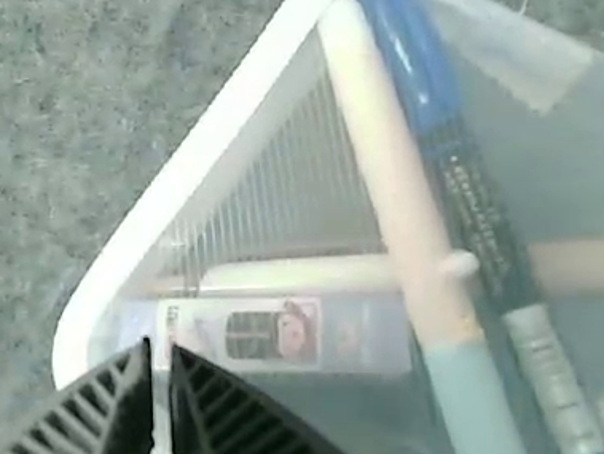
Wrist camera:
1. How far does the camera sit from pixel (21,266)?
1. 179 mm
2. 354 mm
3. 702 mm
1. 179 mm
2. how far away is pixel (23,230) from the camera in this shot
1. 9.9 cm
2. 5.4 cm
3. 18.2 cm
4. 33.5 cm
3. 18.2 cm
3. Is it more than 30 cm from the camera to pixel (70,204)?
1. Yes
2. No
2. No
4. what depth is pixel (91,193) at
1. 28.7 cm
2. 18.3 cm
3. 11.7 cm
2. 18.3 cm
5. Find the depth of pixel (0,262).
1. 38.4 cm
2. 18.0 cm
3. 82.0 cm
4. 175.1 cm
2. 18.0 cm
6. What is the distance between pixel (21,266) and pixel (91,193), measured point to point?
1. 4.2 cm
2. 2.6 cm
2. 2.6 cm
